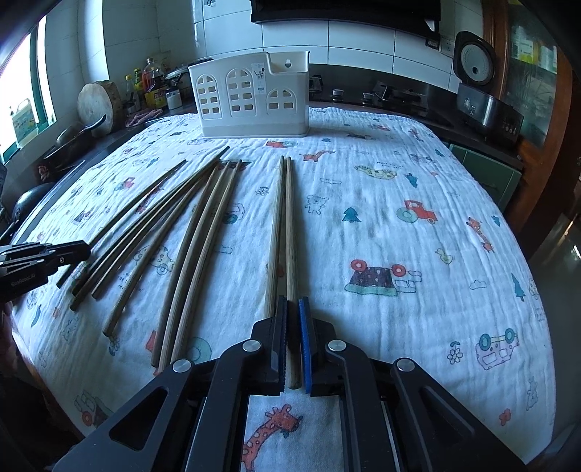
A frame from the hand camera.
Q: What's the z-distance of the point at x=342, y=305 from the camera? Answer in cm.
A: approximately 13.1 cm
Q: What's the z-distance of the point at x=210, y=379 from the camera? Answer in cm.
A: approximately 6.2 cm
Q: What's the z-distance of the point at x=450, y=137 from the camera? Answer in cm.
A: approximately 52.1 cm
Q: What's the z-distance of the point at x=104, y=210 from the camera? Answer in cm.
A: approximately 21.9 cm
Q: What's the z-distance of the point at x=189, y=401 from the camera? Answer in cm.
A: approximately 5.2 cm
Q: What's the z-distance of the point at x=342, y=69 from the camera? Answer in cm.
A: approximately 80.6 cm
